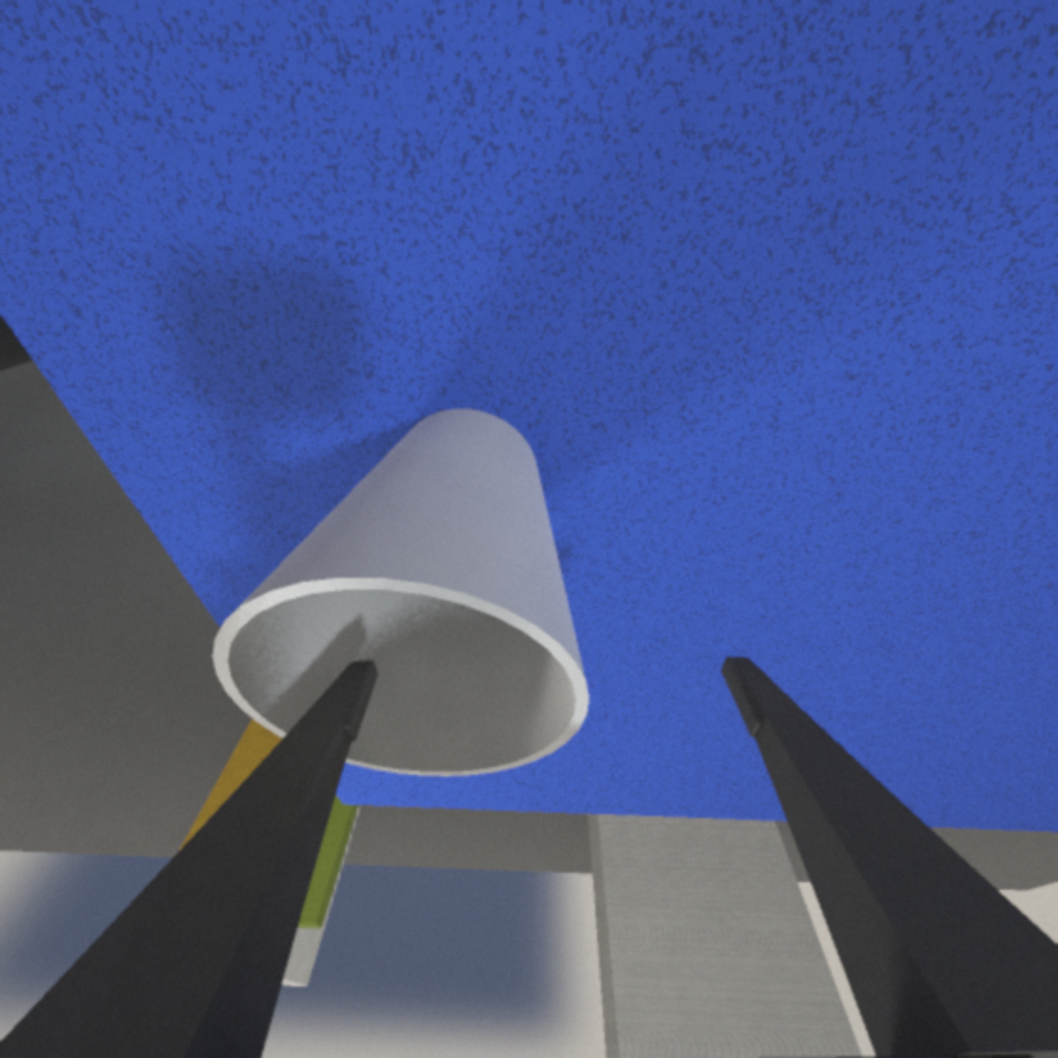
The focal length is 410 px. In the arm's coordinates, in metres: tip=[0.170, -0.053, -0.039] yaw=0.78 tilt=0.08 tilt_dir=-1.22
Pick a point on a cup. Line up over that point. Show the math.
Cup: at (424, 647)
Where the gripper would land: (549, 634)
Error right in the picture ≈ -0.045 m
Error up in the picture ≈ -0.021 m
Picture right, in the arm's axes = (cos(yaw), sin(yaw)) = (cos(0.78), sin(0.78)) = (0.711, 0.703)
Picture up, in the arm's axes = (-sin(yaw), cos(yaw)) = (-0.703, 0.711)
Move = error right × picture right + error up × picture up = -0.045 × (0.711, 0.703) + (-0.021) × (-0.703, 0.711) = (-0.017, -0.047) m
Target = tip + move = (0.170, -0.053) + (-0.017, -0.047) = (0.153, -0.100) m
Length of the move = √((-0.017)² + (-0.047)²) = 0.050 m
Lined up already (within 0.02 m)? 0.050 ≥ 0.02, so no
